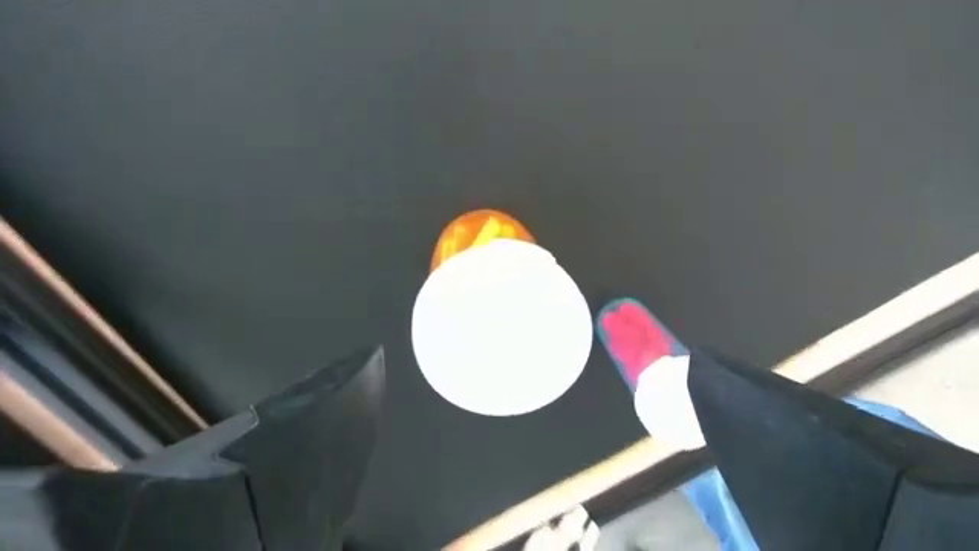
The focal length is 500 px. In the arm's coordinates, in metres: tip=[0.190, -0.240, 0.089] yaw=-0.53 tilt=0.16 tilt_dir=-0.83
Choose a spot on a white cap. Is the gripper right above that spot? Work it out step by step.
White cap: at (500, 325)
Where the gripper would land: (515, 311)
Gap right in the picture ≈ -0.005 m
Gap up in the picture ≈ -0.004 m
Picture right, in the arm's axes = (cos(yaw), sin(yaw)) = (cos(-0.53), sin(-0.53)) = (0.863, -0.506)
Picture up, in the arm's axes = (-sin(yaw), cos(yaw)) = (0.506, 0.863)
Move = gap right × picture right + gap up × picture up = -0.005 × (0.863, -0.506) + (-0.004) × (0.506, 0.863) = (-0.006, -0.001) m
Target = tip + move = (0.190, -0.240) + (-0.006, -0.001) = (0.184, -0.241) m
Distance to move = √((-0.006)² + (-0.001)²) = 0.006 m
Lined up (within 0.02 m)? 0.006 < 0.02, so yes
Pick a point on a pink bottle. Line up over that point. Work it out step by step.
Pink bottle: at (635, 355)
Where the gripper would land: (515, 311)
Gap right in the picture ≈ 0.042 m
Gap up in the picture ≈ -0.025 m
Picture right, in the arm's axes = (cos(yaw), sin(yaw)) = (cos(-0.53), sin(-0.53)) = (0.863, -0.506)
Picture up, in the arm's axes = (-sin(yaw), cos(yaw)) = (0.506, 0.863)
Move = gap right × picture right + gap up × picture up = 0.042 × (0.863, -0.506) + (-0.025) × (0.506, 0.863) = (0.024, -0.043) m
Target = tip + move = (0.190, -0.240) + (0.024, -0.043) = (0.214, -0.283) m
Distance to move = √(0.024² + (-0.043)²) = 0.049 m
Already lined up (within 0.02 m)? 0.049 ≥ 0.02, so no
